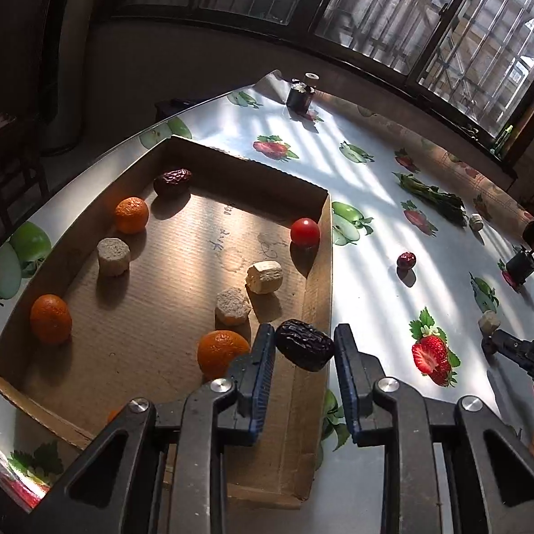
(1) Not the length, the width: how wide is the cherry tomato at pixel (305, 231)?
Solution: 1.1in.
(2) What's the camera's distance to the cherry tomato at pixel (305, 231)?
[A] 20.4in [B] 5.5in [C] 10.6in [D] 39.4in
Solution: C
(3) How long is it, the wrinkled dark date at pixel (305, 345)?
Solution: 1.0in.
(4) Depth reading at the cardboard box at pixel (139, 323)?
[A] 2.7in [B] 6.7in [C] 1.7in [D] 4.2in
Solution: B
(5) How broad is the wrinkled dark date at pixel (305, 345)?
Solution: 0.7in.
